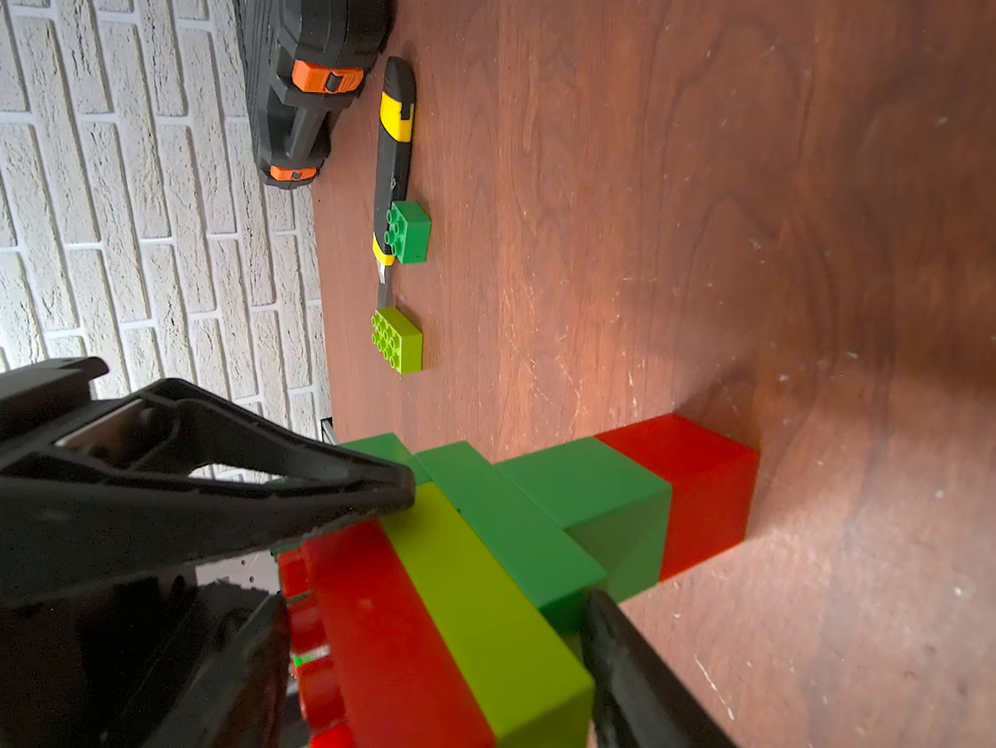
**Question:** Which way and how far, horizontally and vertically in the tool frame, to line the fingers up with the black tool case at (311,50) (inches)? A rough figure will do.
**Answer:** left: 4 inches; up: 5 inches

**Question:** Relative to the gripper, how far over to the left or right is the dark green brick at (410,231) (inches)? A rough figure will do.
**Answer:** left: 1 inch

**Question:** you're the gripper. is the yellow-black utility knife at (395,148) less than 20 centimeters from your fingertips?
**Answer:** no

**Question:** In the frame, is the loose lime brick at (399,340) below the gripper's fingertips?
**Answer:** no

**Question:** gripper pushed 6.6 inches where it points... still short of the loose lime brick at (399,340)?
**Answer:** yes

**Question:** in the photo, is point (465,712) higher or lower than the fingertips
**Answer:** lower

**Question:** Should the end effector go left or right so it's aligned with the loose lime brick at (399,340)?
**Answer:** left

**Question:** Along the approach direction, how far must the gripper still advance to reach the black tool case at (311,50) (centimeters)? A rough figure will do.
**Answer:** 32 centimeters

